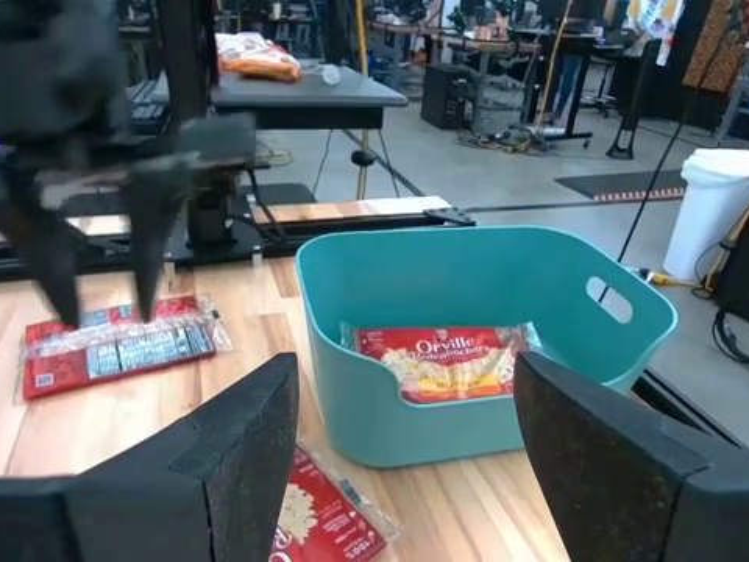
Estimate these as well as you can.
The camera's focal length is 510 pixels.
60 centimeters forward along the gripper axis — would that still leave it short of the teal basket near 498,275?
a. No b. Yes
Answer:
a
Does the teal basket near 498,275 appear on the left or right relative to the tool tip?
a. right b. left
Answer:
a
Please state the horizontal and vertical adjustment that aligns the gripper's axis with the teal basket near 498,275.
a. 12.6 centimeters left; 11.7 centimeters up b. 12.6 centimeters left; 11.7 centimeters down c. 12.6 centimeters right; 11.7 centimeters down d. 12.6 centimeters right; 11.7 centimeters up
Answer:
c
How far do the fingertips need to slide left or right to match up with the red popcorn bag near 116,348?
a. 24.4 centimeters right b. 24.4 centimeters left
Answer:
b
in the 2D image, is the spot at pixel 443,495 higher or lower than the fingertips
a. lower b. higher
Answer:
a
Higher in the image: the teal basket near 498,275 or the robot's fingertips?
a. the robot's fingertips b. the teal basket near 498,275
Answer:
b
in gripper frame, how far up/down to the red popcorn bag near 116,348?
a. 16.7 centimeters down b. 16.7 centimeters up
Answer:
a
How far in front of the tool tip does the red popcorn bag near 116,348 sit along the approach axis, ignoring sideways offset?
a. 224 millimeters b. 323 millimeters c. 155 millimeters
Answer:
b
